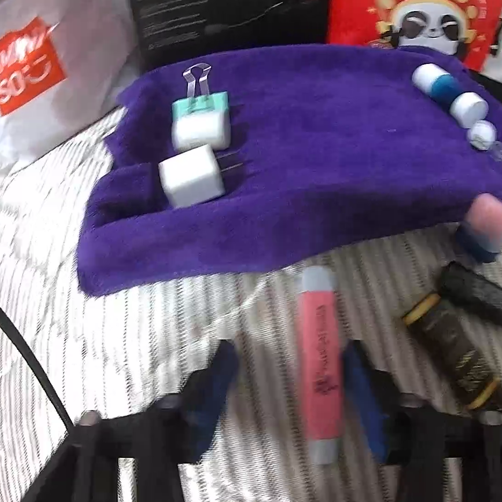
Hit the pink-capped blue jar @ column 484, row 228 from its right side, as seen in the image: would it move toward the picture's middle?
Answer: Yes
Counting items across the picture from one side, which side, left or right, should you count from for the pink tube @ column 321, row 364 to be counted before the pink-capped blue jar @ column 484, row 228?
Answer: Left
If a robot sorting these two by position mixed up its rule and ordered them right-to-left instead of left-to-right, which comes first, the black stick @ column 492, row 301 or the teal binder clip @ column 199, row 102?
Answer: The black stick
If the teal binder clip @ column 199, row 102 were exchanged with the pink tube @ column 321, row 364, would the teal binder clip @ column 199, row 102 have to travel leftward in the camera's view?
Answer: No
